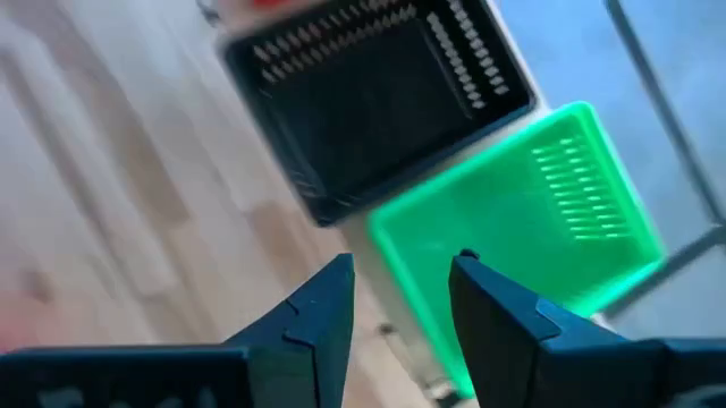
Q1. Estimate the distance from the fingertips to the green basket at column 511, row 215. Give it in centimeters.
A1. 19.7 centimetres

